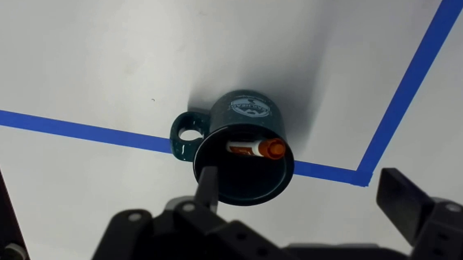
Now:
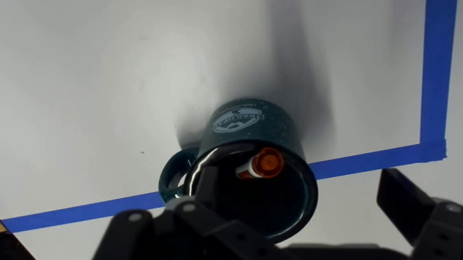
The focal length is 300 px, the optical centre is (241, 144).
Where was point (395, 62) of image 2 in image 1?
[366, 110]
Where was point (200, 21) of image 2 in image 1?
[251, 22]
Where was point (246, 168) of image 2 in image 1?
[248, 146]
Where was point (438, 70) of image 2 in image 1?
[389, 126]
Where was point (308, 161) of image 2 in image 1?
hidden
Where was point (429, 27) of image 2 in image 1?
[396, 96]
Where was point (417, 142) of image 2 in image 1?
[355, 169]
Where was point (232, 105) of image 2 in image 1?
[247, 94]
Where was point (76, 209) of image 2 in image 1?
[64, 124]
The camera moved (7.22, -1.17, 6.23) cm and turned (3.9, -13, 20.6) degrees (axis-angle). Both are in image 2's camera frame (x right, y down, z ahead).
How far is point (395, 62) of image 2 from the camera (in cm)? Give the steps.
In image 1: (366, 110)
Lens distortion: small
With the camera's turn undone = (366, 110) rotated by (-3.9, 13, -20.6) degrees = (432, 68)
Disparity in x = 432 − 395 = 37 px
Pixels from centre = 432 − 241 = 191 px
Depth = (focal length × move right − pixels from centre × move ahead) ÷ disparity = (300 × 7.22 − 191 × 6.23) ÷ 37 = (2166 − 1189.93) ÷ 37 = 976.07 ÷ 37 = 26.4 cm
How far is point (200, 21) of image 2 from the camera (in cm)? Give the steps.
In image 1: (251, 22)
Lens distortion: small
With the camera's turn undone = (251, 22) rotated by (-3.9, 13, -20.6) degrees = (278, 35)
Disparity in x = 278 − 200 = 78 px
Pixels from centre = 278 − 241 = 37 px
Depth = (focal length × move right − pixels from centre × move ahead) ÷ disparity = (300 × 7.22 − 37 × 6.23) ÷ 78 = (2166 − 230.51) ÷ 78 = 1935.49 ÷ 78 = 24.8 cm
